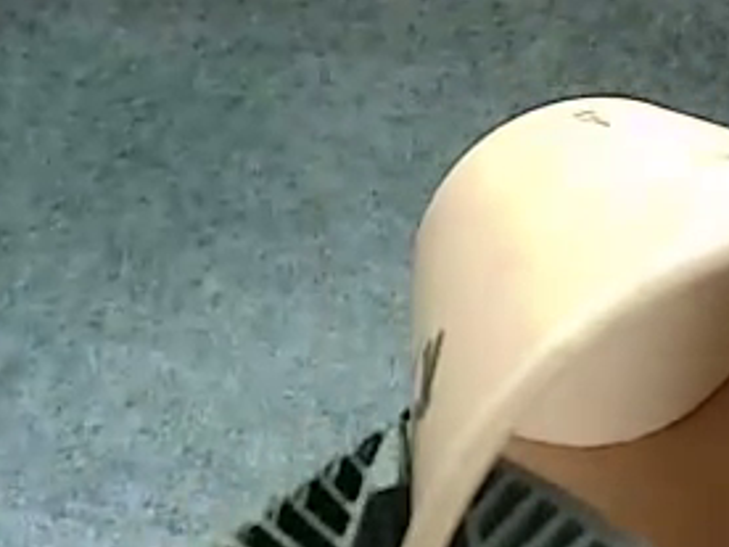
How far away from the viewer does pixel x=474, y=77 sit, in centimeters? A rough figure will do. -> 41 cm.
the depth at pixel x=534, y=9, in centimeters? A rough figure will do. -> 42 cm.
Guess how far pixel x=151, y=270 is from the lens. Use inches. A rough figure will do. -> 16 in.
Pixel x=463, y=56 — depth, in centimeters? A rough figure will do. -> 42 cm.
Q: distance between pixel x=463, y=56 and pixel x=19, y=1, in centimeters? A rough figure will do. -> 17 cm.
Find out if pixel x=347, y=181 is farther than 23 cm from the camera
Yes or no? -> Yes.
